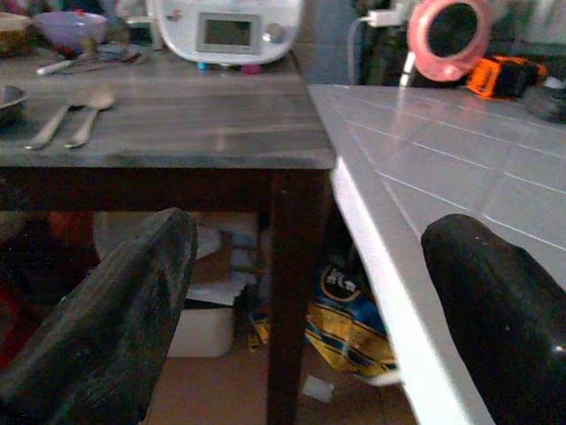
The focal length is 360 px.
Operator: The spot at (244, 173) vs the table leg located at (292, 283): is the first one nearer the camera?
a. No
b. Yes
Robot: b
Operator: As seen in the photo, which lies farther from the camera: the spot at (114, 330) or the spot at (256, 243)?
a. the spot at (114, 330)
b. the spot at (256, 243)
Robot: b
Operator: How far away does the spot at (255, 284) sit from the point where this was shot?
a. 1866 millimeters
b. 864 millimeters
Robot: b
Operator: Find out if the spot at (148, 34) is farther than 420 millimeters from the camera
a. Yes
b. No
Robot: a
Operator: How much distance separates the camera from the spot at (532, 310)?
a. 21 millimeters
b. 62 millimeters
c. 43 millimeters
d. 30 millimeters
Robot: b
